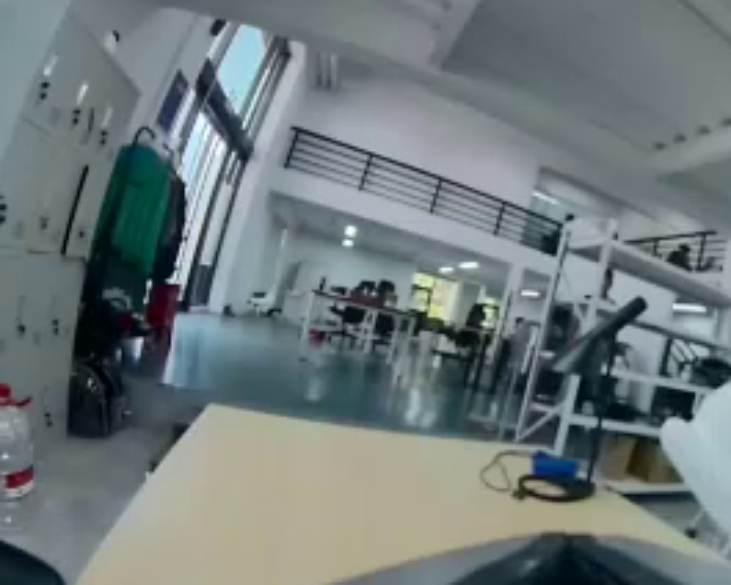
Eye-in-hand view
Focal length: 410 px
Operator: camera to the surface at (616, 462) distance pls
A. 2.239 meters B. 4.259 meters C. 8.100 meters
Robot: A
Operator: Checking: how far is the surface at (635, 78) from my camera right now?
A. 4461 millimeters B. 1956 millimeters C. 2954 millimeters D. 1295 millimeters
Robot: B
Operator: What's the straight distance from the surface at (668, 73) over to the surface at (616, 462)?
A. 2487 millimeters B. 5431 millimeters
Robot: A
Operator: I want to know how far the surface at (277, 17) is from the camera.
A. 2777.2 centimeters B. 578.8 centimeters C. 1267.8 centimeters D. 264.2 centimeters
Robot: D
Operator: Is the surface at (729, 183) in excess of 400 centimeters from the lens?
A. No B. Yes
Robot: A
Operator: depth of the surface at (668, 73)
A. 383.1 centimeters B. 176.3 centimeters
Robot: B
